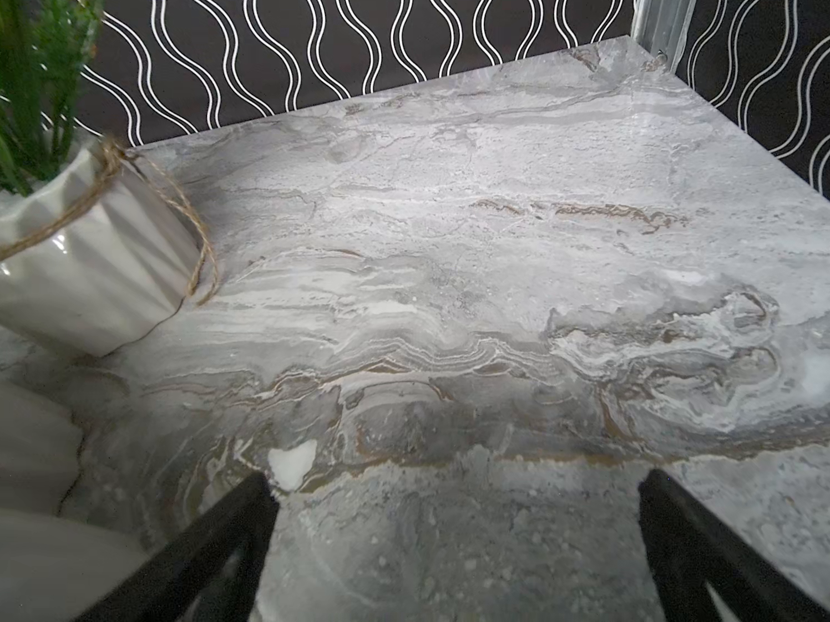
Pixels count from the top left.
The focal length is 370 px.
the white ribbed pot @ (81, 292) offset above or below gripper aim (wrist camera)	4 millimetres up.
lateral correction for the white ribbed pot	182 millimetres to the left.
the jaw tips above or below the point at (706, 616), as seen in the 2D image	Above.
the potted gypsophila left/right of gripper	Left.
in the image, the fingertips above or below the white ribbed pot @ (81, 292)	Below.
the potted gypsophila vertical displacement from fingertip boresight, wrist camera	21 millimetres up.
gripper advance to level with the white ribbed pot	93 millimetres.
